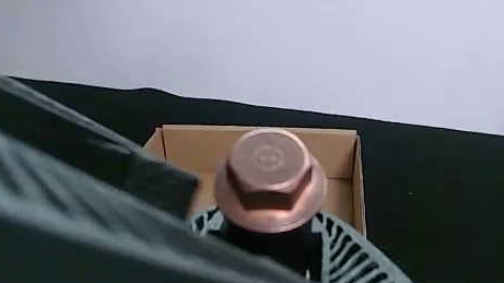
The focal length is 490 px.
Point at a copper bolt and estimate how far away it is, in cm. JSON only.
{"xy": [270, 184], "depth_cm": 9.7}
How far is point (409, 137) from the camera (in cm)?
44.0
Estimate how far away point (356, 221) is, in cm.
32.6
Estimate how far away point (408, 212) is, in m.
0.359
